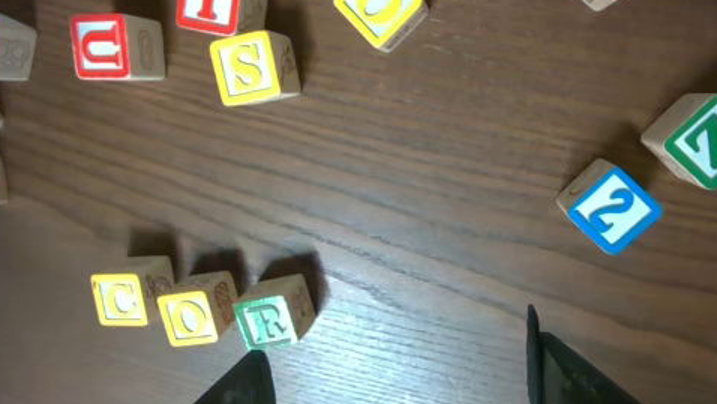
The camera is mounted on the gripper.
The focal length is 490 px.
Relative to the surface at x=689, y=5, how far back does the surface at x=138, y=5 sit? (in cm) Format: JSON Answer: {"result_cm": 5.8}
